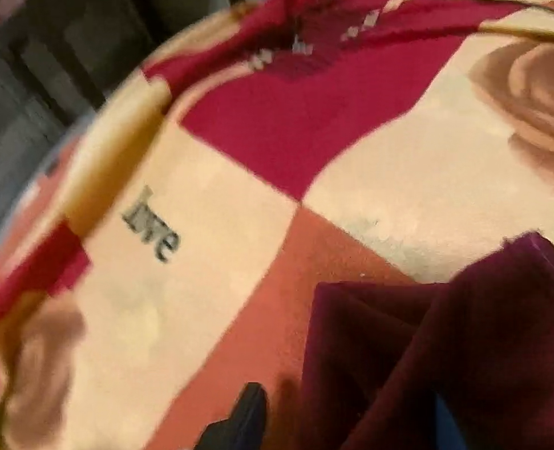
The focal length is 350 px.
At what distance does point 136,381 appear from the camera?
152 mm

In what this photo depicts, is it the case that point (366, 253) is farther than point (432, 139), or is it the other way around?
point (432, 139)

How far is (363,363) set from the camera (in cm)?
11.4

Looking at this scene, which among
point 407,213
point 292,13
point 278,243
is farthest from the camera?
point 292,13

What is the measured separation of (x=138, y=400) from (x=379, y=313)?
0.122 metres

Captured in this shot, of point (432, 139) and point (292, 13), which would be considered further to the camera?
point (292, 13)

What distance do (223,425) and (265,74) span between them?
220 millimetres

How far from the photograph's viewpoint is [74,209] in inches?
7.76

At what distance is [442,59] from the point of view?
19.3 cm

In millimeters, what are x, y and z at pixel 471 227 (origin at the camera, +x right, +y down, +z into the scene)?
(75, -1, 122)

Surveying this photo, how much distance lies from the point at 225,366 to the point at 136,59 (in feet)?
7.269

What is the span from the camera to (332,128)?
177mm

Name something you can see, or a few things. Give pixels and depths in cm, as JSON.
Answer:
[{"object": "dark red cloth", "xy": [538, 382], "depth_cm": 8.4}, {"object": "blanket", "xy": [237, 171], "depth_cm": 18.1}]

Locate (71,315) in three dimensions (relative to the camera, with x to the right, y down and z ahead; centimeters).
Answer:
(-12.2, 4.4, 17.6)

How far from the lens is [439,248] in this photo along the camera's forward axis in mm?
123

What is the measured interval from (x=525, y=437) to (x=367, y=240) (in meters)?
0.096

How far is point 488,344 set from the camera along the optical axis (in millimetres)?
94

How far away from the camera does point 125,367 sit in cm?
15.6
